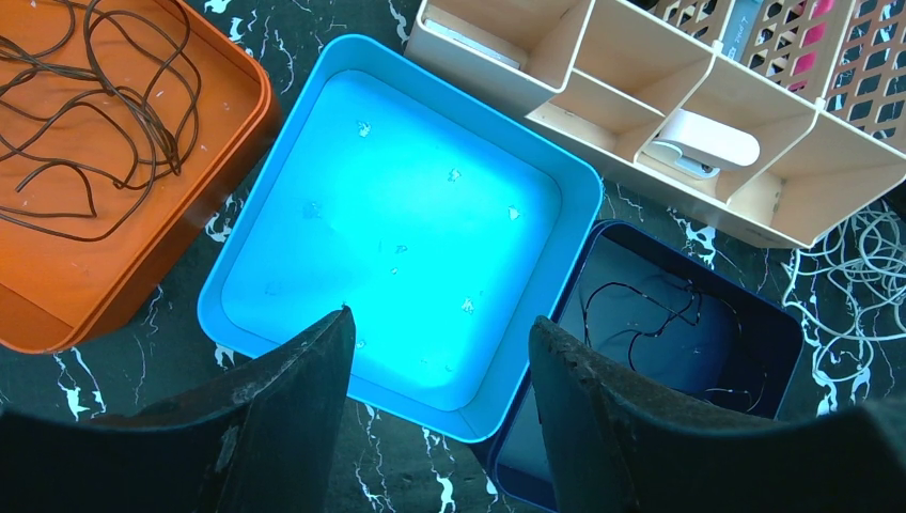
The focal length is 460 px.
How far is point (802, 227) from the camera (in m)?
0.350
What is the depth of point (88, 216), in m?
0.268
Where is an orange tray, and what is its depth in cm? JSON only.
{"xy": [77, 285], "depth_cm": 27.0}
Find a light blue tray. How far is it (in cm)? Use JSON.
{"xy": [420, 213], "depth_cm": 31.4}
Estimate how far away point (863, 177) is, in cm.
31.9
